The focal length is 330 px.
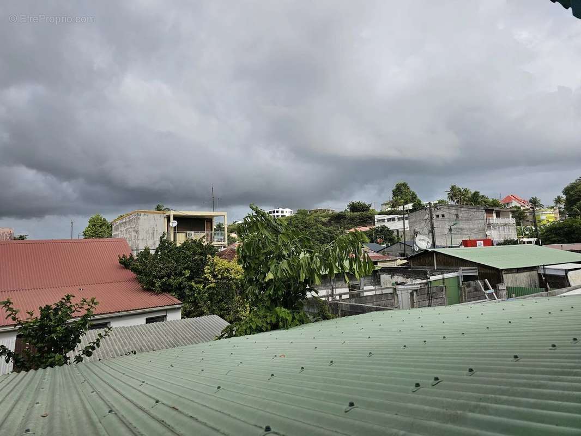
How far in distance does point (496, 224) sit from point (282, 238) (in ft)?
155

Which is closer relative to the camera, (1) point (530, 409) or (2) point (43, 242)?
(1) point (530, 409)

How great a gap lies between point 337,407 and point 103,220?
2187 inches

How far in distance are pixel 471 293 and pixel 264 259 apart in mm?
10513

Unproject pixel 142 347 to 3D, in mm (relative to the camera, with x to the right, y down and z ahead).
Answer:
(-4254, 3721, 9383)

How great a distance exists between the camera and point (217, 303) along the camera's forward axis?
17.3 metres

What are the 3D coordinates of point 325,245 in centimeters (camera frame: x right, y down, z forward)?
(89, 71, 843)

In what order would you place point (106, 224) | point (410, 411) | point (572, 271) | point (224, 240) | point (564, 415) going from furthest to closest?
point (106, 224), point (224, 240), point (572, 271), point (410, 411), point (564, 415)

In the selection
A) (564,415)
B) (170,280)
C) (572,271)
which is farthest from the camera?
(572,271)

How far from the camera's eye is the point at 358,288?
2281 centimetres

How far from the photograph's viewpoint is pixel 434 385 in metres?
1.99

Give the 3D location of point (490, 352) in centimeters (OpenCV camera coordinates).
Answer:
(171, 115, 279)

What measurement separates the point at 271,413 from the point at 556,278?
88.4 feet

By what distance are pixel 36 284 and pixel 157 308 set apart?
19.7 ft

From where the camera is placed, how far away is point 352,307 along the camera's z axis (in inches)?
420

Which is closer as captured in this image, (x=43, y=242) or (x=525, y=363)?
(x=525, y=363)

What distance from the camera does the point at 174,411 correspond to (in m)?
2.15

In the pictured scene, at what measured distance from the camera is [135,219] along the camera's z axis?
1287 inches

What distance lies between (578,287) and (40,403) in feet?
55.7

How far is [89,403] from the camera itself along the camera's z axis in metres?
2.78

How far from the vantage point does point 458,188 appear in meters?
75.1

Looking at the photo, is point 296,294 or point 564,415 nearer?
point 564,415

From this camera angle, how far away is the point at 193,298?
657 inches
